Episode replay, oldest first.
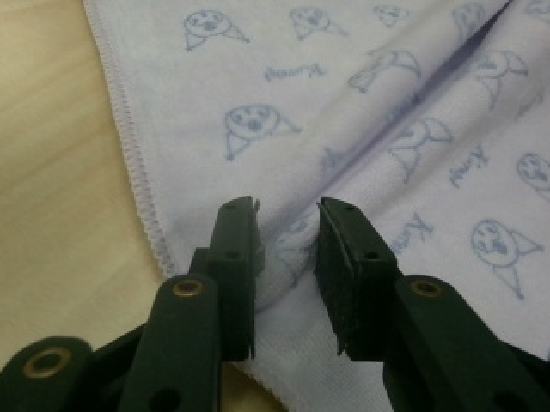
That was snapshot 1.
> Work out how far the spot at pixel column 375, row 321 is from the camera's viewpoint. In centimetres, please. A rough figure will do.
8 centimetres
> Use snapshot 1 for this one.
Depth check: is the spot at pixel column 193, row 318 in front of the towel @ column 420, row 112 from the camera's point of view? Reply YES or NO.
YES
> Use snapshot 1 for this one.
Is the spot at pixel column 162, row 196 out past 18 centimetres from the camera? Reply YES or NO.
NO
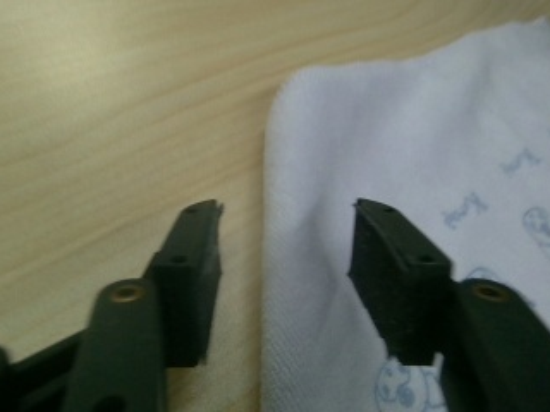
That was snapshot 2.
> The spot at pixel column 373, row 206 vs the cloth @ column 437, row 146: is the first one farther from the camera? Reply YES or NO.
NO
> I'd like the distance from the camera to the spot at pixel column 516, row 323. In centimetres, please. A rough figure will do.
6 centimetres
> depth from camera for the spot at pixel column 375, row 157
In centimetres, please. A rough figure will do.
17 centimetres
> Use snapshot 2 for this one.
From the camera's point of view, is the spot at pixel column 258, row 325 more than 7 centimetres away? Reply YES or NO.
YES
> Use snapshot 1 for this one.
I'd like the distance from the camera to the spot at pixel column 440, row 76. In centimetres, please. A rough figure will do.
18 centimetres
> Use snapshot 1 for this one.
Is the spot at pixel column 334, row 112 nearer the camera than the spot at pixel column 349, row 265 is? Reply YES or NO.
NO
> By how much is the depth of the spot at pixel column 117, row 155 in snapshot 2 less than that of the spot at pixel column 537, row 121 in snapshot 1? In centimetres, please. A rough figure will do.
5 centimetres
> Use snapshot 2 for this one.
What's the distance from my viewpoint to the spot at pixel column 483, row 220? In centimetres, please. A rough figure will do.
17 centimetres
